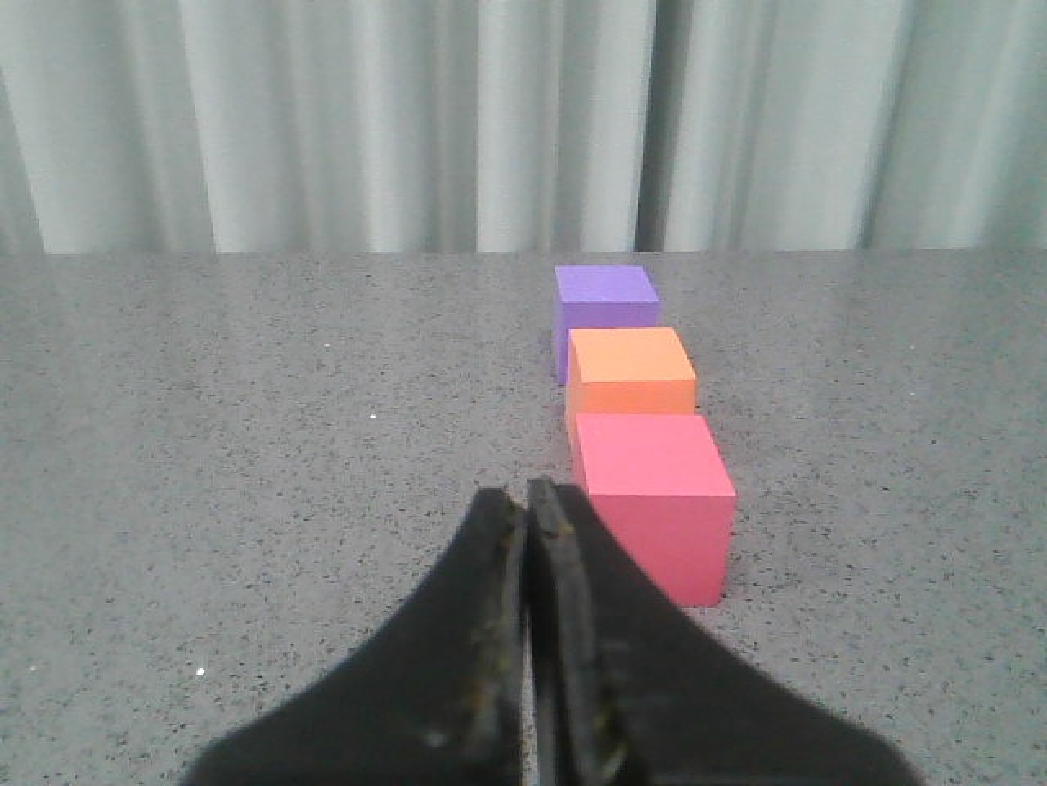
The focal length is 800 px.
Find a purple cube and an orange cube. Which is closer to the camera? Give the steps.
Purple cube: at (601, 295), depth ≈ 49.9 cm
Orange cube: at (624, 369), depth ≈ 41.2 cm
Depths: 41.2 < 49.9
Closer: orange cube
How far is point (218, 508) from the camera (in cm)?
40.1
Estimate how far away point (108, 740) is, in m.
0.287
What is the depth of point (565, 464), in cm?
44.1
